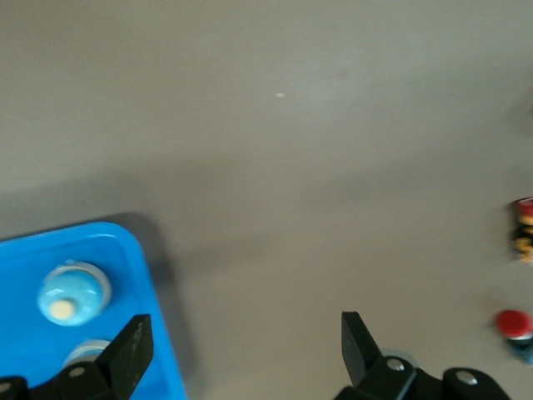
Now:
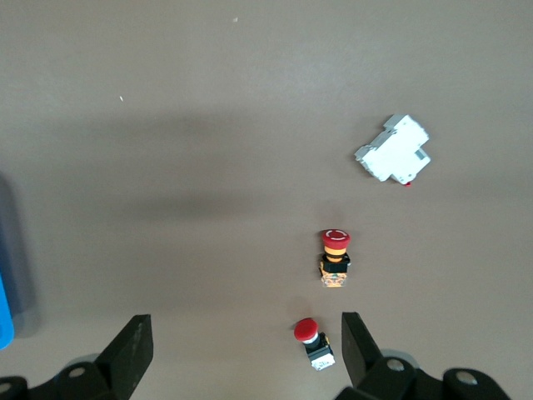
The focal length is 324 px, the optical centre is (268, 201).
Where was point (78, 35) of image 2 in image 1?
[227, 33]
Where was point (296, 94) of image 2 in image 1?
[469, 52]
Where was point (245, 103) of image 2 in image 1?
[415, 74]
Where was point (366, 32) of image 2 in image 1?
out of view
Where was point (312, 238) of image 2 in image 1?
[500, 214]
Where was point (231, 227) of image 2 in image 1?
[412, 221]
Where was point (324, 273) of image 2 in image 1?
[528, 250]
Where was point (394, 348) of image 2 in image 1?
out of view
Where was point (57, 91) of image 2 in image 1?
[207, 103]
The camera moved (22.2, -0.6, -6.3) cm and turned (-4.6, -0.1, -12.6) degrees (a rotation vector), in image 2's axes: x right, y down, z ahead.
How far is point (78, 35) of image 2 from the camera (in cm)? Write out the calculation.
Match in image 1: (227, 33)
Lens distortion: small
With the camera's turn undone = (227, 33) rotated by (4.6, 0.1, 12.6) degrees = (268, -6)
Shift in x = 268 - 78 = 190 px
Pixels from centre = 268 - 268 = 0 px
Depth = (focal length * move right - pixels from centre * move ahead) / shift = (324 * 22.2 - 0 * (-6.3)) / 190 = (7192.8 - 0) / 190 = 7192.8 / 190 = 37.9 cm
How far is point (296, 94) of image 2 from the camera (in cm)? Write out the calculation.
Match in image 1: (469, 52)
Lens distortion: small
With the camera's turn undone = (469, 52) rotated by (4.6, 0.1, 12.6) degrees = (509, 69)
Shift in x = 509 - 296 = 213 px
Pixels from centre = 509 - 268 = 241 px
Depth = (focal length * move right - pixels from centre * move ahead) / shift = (324 * 22.2 - 241 * (-6.3)) / 213 = (7192.8 - (-1518.3)) / 213 = 8711.1 / 213 = 40.9 cm
